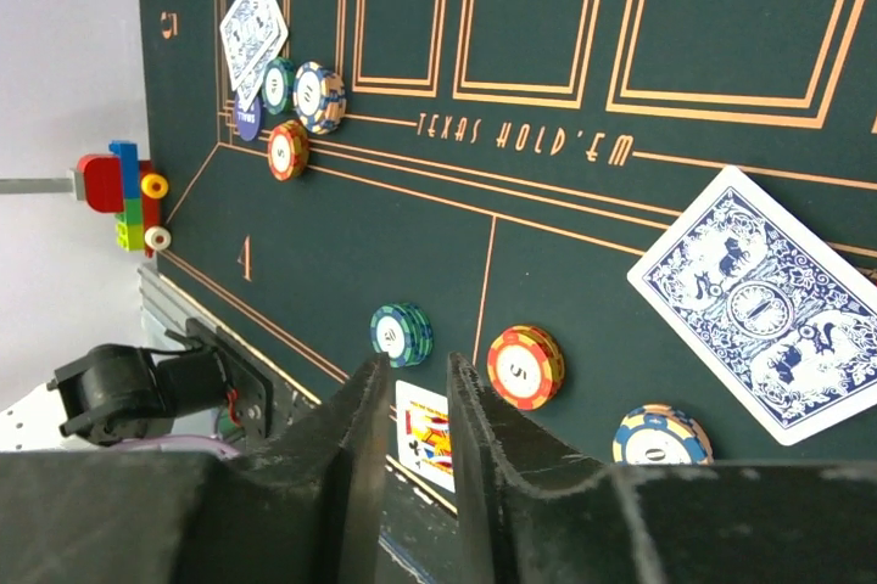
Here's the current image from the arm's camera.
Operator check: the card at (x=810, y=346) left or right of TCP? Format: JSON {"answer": "right"}
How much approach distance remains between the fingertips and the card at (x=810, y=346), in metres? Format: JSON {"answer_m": 0.029}
